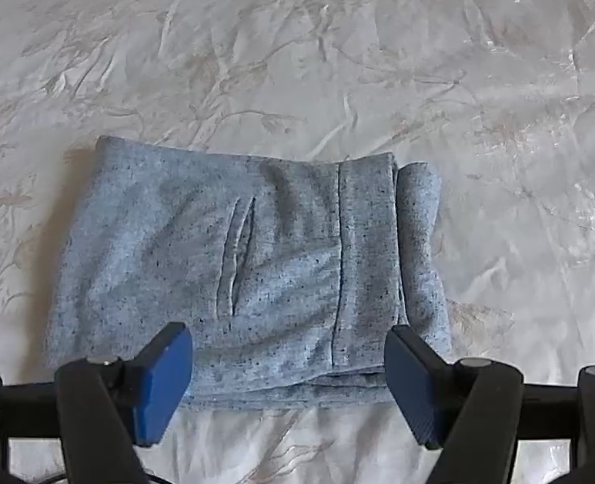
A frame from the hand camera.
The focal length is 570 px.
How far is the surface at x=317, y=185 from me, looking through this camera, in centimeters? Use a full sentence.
The distance between the lens and the surface at x=317, y=185 is 46.2 cm.
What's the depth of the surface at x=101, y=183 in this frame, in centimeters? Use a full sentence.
The distance between the camera and the surface at x=101, y=183 comes out to 49.5 cm.
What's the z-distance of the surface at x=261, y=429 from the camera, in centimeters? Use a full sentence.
Looking through the camera, the surface at x=261, y=429 is about 38.7 cm away.
